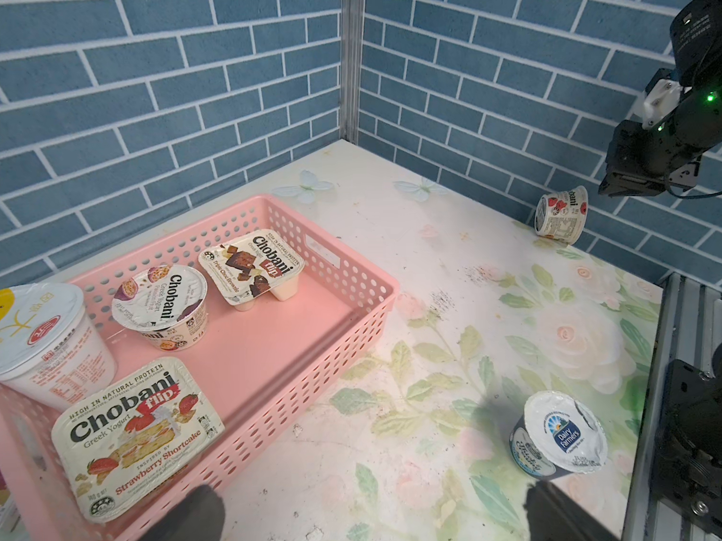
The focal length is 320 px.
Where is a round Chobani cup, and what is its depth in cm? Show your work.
Pixel: (158, 302)
Edge pixels: (159, 265), (159, 348)
Size in pixels = 348 - 265 = 83 px
Real size ≈ 9.2 cm
Depth = focal length × real size / size in pixels = 320 × 9.2 / 83 = 35.5 cm
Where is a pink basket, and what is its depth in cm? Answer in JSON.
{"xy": [270, 355], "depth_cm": 38.1}
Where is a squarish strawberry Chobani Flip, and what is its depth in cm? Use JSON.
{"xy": [127, 437], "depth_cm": 27.4}
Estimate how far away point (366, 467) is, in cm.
32.0
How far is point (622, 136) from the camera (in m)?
0.415
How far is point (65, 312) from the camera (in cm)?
27.9
